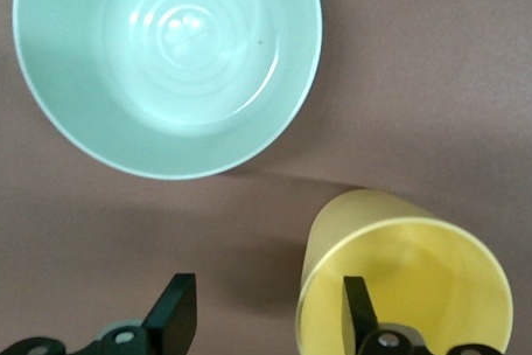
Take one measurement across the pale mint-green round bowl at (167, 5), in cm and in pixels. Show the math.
Real span ≈ 12.0 cm
Opposite edges: (13, 22), (321, 22)
Apparent span = 321 - 13 = 308 px
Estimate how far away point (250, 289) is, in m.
0.24
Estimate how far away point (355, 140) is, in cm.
23.0
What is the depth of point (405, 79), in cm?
22.6
